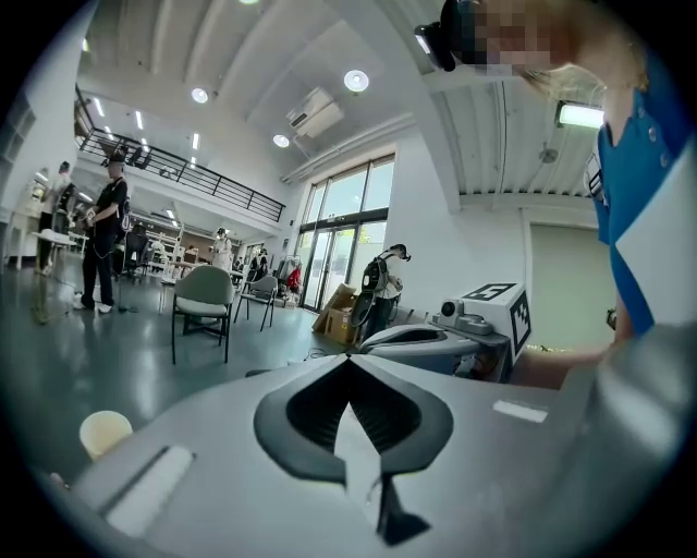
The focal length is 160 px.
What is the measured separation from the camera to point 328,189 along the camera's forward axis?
16.582 ft

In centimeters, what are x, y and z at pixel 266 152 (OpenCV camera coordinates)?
(-312.3, -471.3, 511.0)

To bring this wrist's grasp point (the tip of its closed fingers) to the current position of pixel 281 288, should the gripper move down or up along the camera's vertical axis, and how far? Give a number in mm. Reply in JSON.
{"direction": "down", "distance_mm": 358}

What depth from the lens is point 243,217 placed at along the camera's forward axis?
16.353 ft

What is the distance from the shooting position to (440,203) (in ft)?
8.110

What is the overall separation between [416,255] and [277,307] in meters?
3.358

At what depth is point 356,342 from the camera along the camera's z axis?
2418mm

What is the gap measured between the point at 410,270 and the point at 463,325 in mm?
2680

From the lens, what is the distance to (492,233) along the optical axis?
189.7 cm

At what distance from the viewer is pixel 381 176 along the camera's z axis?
381.8 centimetres

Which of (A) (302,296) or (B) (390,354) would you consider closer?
(B) (390,354)

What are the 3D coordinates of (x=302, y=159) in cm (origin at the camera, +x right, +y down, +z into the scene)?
(-177.6, -452.1, 561.7)

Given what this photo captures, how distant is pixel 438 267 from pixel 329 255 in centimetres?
282.1

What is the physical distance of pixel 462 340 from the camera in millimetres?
126

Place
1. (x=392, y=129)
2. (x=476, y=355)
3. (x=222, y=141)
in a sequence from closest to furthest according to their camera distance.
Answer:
(x=476, y=355) < (x=392, y=129) < (x=222, y=141)

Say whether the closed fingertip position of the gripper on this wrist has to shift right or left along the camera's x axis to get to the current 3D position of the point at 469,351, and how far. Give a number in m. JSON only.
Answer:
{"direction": "right", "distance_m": 0.095}

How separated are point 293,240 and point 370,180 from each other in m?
3.109

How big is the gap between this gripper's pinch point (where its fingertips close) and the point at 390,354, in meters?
0.027

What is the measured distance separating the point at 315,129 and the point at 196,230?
6.721m

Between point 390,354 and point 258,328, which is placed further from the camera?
point 258,328

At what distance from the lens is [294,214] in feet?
17.920

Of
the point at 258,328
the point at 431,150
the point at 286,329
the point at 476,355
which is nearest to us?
the point at 476,355

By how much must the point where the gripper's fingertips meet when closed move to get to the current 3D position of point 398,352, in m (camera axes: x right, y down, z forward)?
(0.031, 0.007, 0.007)

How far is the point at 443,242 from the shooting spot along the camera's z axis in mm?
2373

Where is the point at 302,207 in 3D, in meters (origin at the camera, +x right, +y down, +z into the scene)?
(-1.582, -2.336, 5.450)

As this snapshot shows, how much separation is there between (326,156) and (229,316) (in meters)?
5.233

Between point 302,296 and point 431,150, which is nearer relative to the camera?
point 431,150
